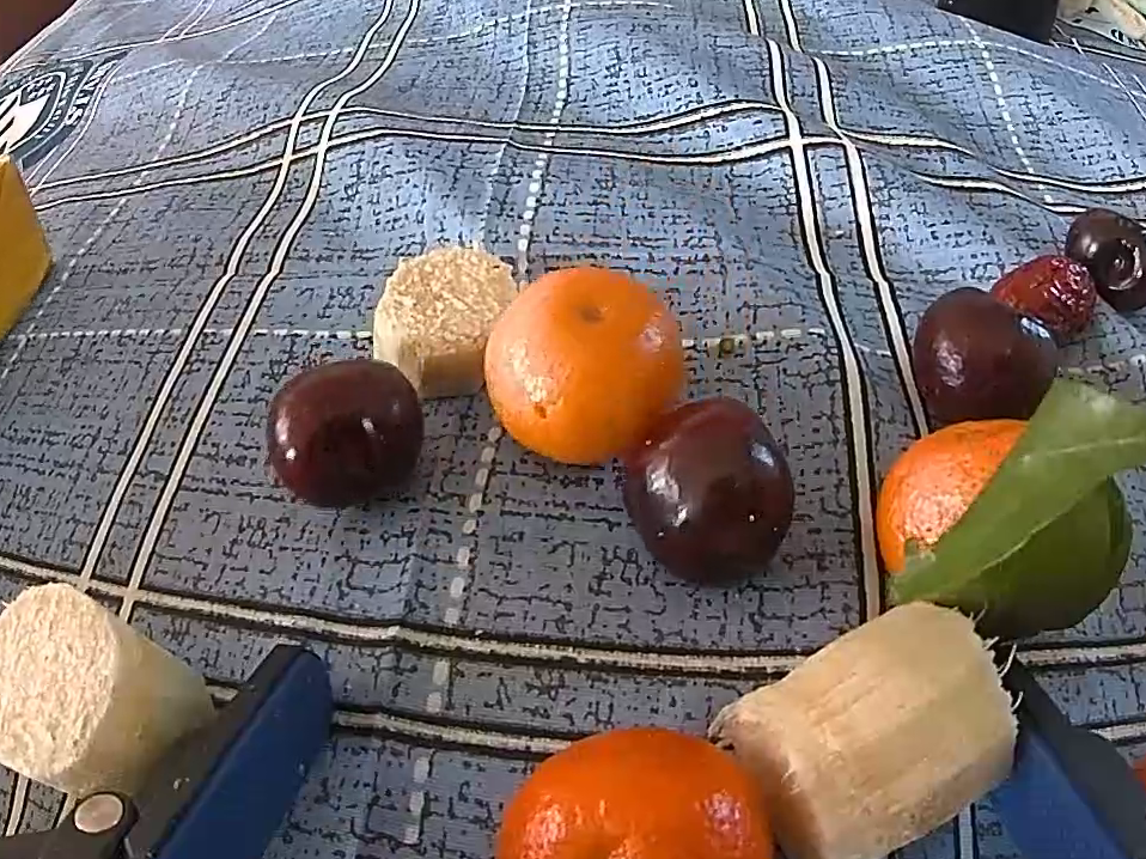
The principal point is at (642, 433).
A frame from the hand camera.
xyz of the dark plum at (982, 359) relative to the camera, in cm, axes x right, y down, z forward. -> (6.4, -1.5, 12.9)
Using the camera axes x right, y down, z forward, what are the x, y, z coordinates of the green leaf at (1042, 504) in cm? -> (5.2, 0.9, 8.6)
